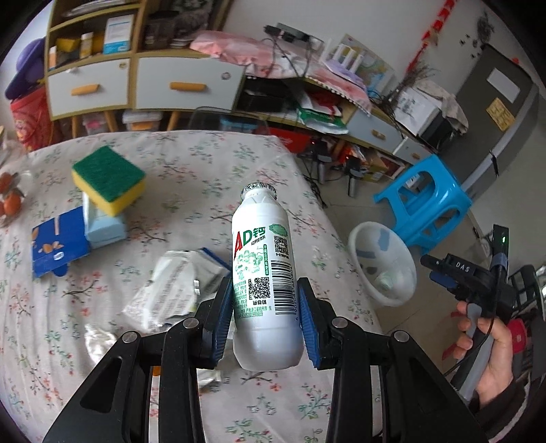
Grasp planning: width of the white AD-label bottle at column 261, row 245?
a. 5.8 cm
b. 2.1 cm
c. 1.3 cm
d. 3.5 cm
d
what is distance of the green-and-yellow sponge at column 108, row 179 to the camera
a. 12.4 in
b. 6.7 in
b
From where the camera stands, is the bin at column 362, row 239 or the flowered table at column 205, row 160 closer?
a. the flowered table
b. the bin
a
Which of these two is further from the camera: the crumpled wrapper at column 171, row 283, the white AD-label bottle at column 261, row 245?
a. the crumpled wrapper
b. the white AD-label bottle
a
